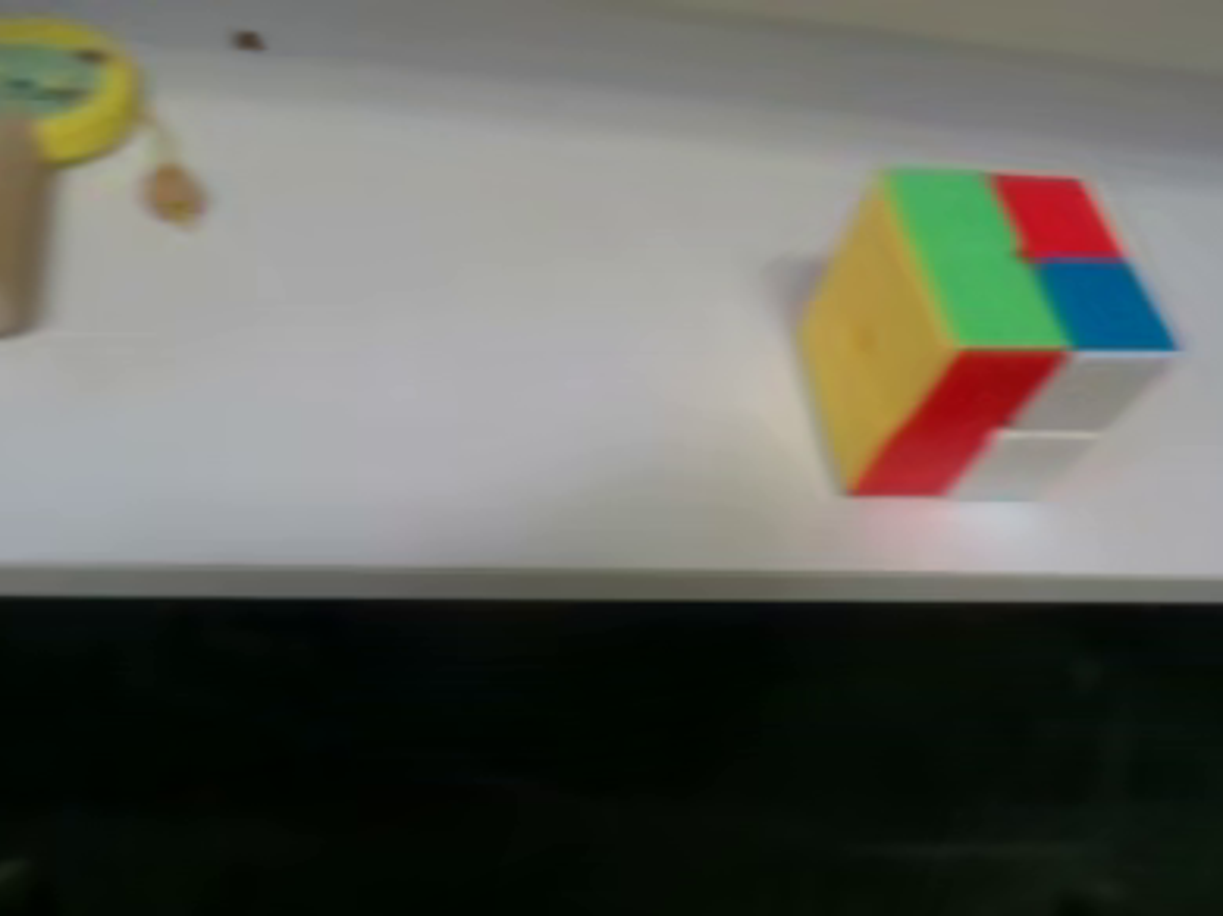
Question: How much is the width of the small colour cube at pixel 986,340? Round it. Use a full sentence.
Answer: Edge to edge, the small colour cube at pixel 986,340 spans 8 centimetres.

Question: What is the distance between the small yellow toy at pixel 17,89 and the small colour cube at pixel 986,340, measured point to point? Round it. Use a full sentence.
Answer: The distance from the small yellow toy at pixel 17,89 to the small colour cube at pixel 986,340 is 25 centimetres.

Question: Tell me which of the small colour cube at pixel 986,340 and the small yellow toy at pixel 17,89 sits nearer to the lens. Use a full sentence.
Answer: Looking at the small colour cube at pixel 986,340 and the small yellow toy at pixel 17,89, the camera sits closer to the small colour cube.

